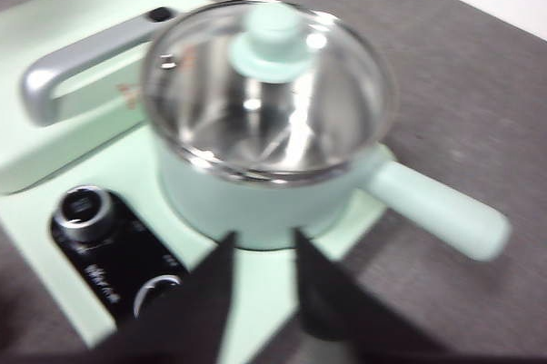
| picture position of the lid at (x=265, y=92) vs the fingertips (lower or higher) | higher |
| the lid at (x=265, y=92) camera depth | 24.3 cm |
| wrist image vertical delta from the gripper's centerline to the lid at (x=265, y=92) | 1.3 cm up |
